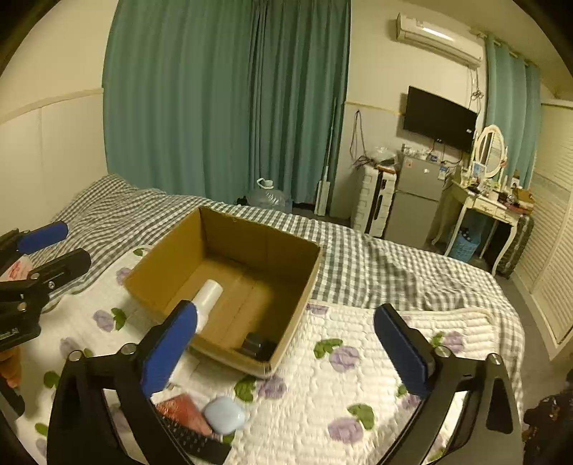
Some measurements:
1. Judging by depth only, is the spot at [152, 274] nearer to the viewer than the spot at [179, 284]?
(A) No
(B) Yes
B
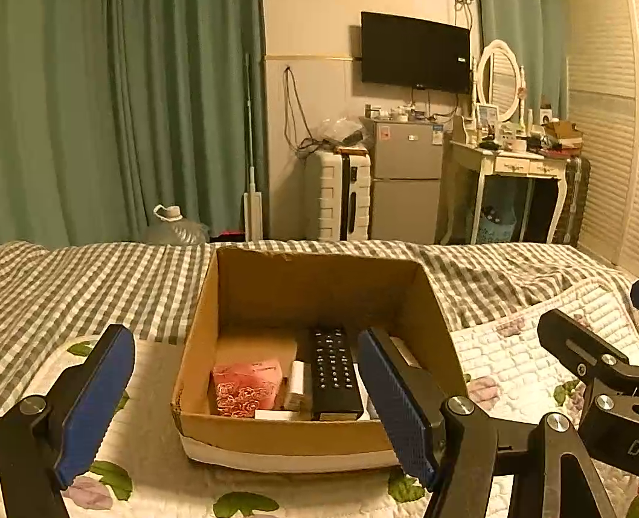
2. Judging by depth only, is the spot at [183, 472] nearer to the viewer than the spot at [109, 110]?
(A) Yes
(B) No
A
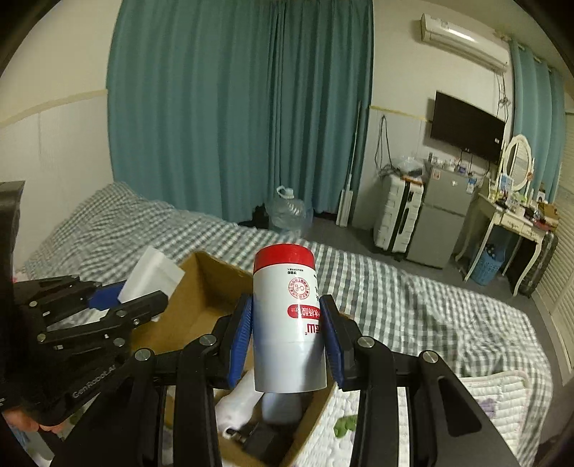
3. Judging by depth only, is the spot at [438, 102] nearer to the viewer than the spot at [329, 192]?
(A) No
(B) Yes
B
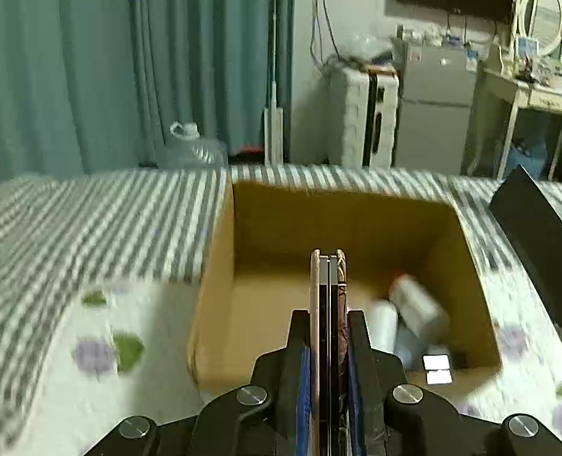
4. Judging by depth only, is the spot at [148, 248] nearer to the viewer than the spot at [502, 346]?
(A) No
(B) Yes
A
